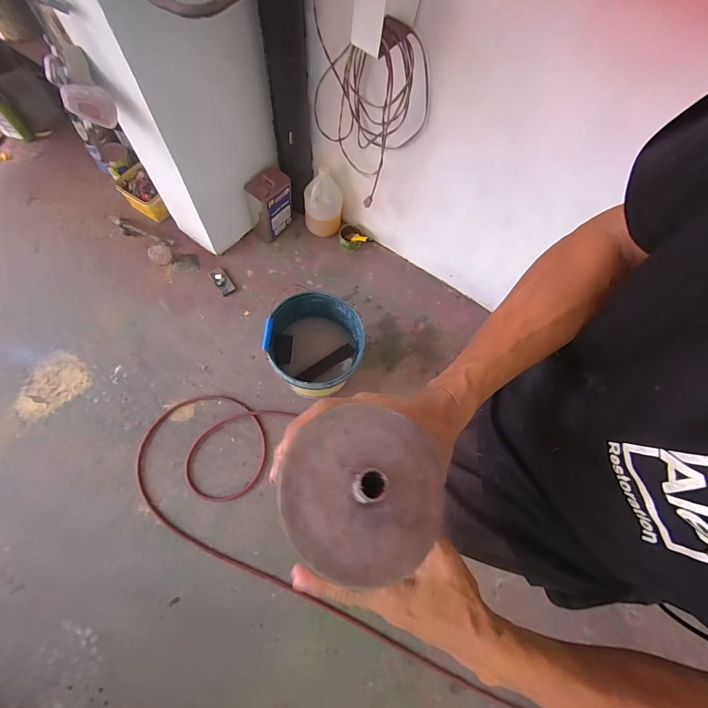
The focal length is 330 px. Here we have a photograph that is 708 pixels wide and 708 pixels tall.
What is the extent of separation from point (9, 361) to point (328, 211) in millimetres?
1381

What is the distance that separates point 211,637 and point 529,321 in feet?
4.23

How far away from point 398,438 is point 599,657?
0.918ft

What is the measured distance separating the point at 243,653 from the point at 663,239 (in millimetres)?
1376

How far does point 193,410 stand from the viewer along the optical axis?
1.23 metres

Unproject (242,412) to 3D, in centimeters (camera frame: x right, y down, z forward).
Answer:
(-41.0, 21.8, 122.8)

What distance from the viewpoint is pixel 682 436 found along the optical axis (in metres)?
0.20

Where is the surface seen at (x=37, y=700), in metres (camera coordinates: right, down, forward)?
(-0.893, 0.978, 0.939)

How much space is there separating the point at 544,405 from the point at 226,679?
1.24 meters

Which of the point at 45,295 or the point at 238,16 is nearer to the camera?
the point at 238,16

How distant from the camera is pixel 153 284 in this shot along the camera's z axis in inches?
55.41

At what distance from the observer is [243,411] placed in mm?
1233

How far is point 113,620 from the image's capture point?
100.2 cm

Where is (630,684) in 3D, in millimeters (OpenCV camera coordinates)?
(218, 260, 262)

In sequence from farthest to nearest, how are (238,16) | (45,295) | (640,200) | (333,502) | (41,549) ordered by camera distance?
(45,295) > (41,549) > (238,16) > (640,200) > (333,502)

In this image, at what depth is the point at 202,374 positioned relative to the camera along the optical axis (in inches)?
50.46

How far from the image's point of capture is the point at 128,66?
826 mm

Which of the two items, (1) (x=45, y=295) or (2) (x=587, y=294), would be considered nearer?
(2) (x=587, y=294)

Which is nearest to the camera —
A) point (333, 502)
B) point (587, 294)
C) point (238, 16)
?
point (333, 502)

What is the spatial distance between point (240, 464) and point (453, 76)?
1.39 m

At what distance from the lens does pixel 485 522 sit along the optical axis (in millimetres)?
444

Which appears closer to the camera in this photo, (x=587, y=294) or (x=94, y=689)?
(x=587, y=294)

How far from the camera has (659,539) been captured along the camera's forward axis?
0.24 m
